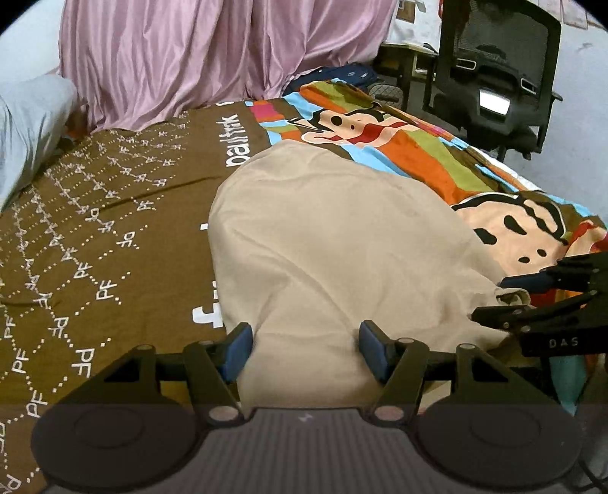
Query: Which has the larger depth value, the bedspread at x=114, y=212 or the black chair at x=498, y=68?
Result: The black chair.
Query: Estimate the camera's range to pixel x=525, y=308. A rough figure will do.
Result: Roughly 16 centimeters.
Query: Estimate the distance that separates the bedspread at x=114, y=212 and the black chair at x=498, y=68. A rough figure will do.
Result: Roughly 115 centimeters.
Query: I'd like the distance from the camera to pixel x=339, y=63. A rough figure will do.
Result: Roughly 120 centimeters.
